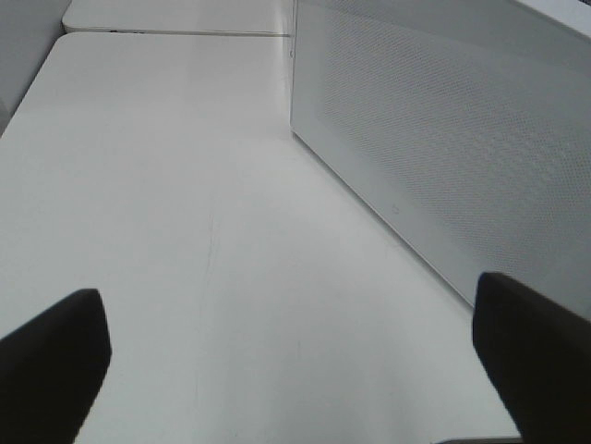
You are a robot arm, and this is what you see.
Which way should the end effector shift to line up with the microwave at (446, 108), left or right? right
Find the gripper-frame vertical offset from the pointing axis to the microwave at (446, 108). up: 17mm
